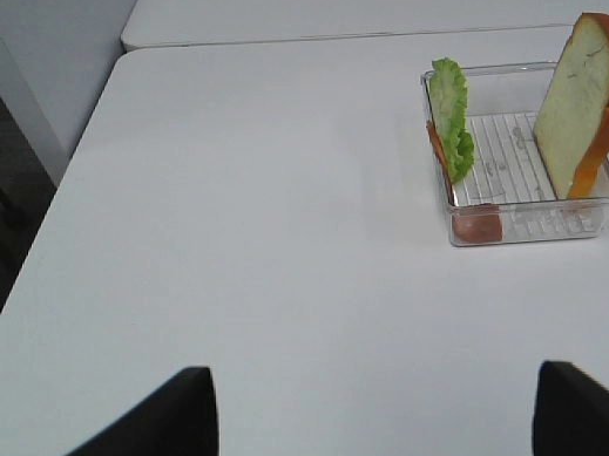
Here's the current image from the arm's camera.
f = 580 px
How should the TCP move, along its own three axes, to reach the lettuce? Right by 71 millimeters, up by 8 millimeters and forward by 389 millimeters.
